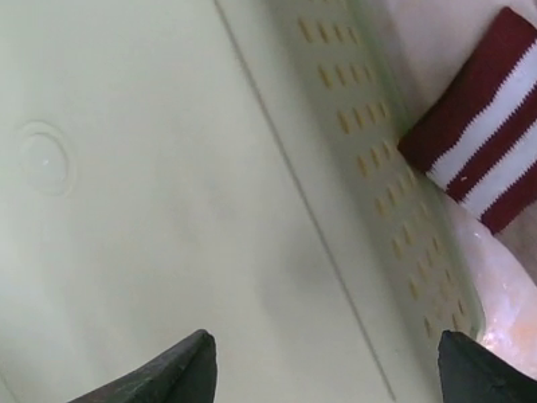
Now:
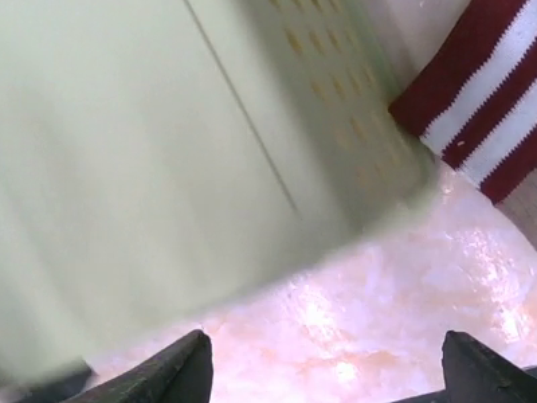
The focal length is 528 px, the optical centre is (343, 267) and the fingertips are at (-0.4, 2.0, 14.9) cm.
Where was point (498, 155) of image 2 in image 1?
[498, 189]
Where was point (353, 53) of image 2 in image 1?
[371, 85]
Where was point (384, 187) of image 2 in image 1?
[395, 213]
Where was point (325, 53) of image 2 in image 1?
[347, 85]
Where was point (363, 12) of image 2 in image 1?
[377, 49]
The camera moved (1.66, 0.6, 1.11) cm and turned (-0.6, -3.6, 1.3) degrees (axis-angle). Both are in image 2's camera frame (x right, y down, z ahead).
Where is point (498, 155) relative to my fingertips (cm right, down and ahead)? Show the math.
Match in image 1: (498, 189)
Lens distortion: small
Corrected for the turn = (498, 189) rotated by (0.6, 3.6, -1.3) degrees = (533, 178)
Shift in x = 533 - 498 = 35 px
Pixels from centre = 533 - 343 = 190 px
Depth = (focal length * move right - pixels from centre * move ahead) / shift = (528 * 1.66 - 190 * 1.11) / 35 = (876.48 - 210.9) / 35 = 665.58 / 35 = 19.0 cm
Right of the camera = (x - centre x) * depth / focal length = (498 - 343) * 19.0 / 528 = 5.6 cm
Down from the camera = (y - centre y) * depth / focal length = (155 - 267) * 19.0 / 528 = -4.0 cm
Offset = (right, down, depth) - fingertips = (5.6, -4.0, 19.0) - (-0.4, 2.0, 14.9) = (6.0, -6.0, 4.1) cm
Between the fingers? no
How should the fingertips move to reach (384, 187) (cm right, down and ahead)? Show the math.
Match in image 1: (395, 213)
Lens distortion: small
Corrected for the turn = (395, 213) rotated by (0.6, 3.6, -1.3) degrees = (428, 205)
Shift in x = 428 - 384 = 44 px
Pixels from centre = 428 - 343 = 85 px
Depth = (focal length * move right - pixels from centre * move ahead) / shift = (528 * 1.66 - 85 * 1.11) / 44 = (876.48 - 94.35) / 44 = 782.13 / 44 = 17.8 cm
Right of the camera = (x - centre x) * depth / focal length = (384 - 343) * 17.8 / 528 = 1.4 cm
Down from the camera = (y - centre y) * depth / focal length = (187 - 267) * 17.8 / 528 = -2.7 cm
Offset = (right, down, depth) - fingertips = (1.4, -2.7, 17.8) - (-0.4, 2.0, 14.9) = (1.8, -4.7, 2.9) cm
Between the fingers? no
